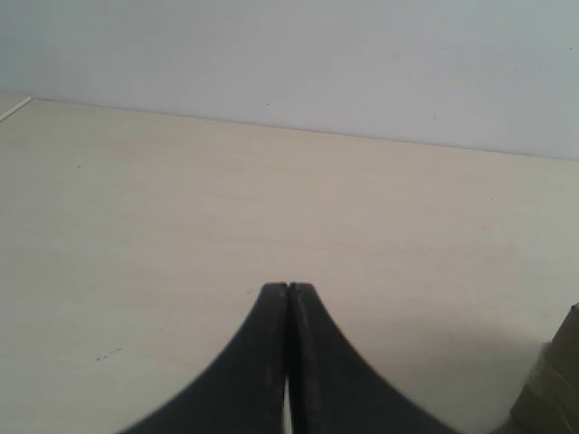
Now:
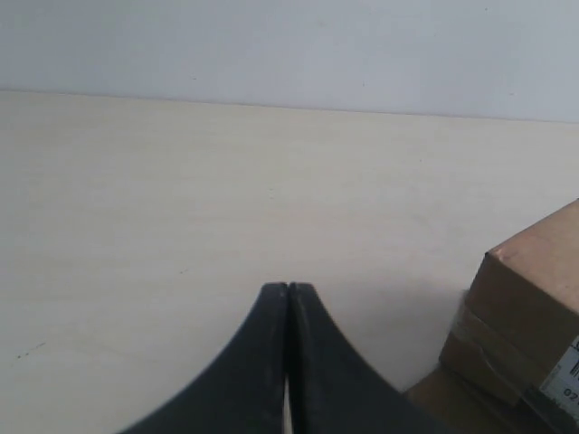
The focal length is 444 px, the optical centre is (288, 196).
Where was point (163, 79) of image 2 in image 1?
[239, 104]
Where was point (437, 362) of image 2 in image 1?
[508, 415]
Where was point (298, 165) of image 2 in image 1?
[364, 195]
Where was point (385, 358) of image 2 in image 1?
[452, 405]
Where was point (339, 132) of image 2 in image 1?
[407, 165]
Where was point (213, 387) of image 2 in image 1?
on the gripper
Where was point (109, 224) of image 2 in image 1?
[183, 240]
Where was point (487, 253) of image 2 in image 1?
[573, 307]
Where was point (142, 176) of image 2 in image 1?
[215, 196]
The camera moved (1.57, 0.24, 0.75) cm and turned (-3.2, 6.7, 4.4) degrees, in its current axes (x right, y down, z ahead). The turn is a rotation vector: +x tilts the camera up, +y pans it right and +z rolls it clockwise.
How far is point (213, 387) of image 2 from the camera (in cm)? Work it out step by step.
Same point in image 1: it moves with the camera, so can't triangulate
Depth ≈ 7.0 cm
